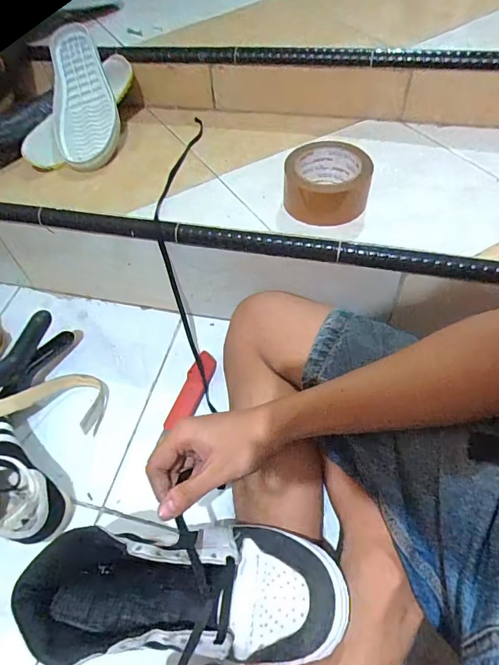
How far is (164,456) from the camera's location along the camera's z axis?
367mm

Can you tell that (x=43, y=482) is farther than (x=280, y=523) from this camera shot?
Yes

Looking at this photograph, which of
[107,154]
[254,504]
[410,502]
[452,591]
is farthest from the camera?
[107,154]

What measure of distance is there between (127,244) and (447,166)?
44.2 centimetres

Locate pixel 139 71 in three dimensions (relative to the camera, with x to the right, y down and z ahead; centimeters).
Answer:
(-16.7, -39.8, 63.7)

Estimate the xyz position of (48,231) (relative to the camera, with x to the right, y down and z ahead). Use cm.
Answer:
(-27.1, -13.6, 56.4)

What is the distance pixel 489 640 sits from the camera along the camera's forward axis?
0.900 feet

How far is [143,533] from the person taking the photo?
0.472 metres

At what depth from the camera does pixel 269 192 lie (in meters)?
0.540

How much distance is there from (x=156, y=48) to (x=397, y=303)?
506mm

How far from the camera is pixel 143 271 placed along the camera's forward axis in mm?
583

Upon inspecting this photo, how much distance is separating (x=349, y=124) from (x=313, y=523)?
576 millimetres

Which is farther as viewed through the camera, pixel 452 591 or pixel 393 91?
pixel 393 91

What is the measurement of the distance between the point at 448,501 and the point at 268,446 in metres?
0.159

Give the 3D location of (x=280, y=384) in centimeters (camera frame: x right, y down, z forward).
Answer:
(3.4, 5.7, 45.7)

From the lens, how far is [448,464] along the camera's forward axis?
0.368 m

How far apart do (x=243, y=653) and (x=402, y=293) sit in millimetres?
389

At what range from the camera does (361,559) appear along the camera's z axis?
14.89 inches

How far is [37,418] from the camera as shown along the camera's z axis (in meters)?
0.558

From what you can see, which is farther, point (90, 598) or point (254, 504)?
point (254, 504)

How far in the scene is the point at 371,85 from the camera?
2.003 ft

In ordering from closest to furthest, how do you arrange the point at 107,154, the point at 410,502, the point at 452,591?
the point at 452,591 → the point at 410,502 → the point at 107,154

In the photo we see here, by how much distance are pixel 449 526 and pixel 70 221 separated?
0.543m
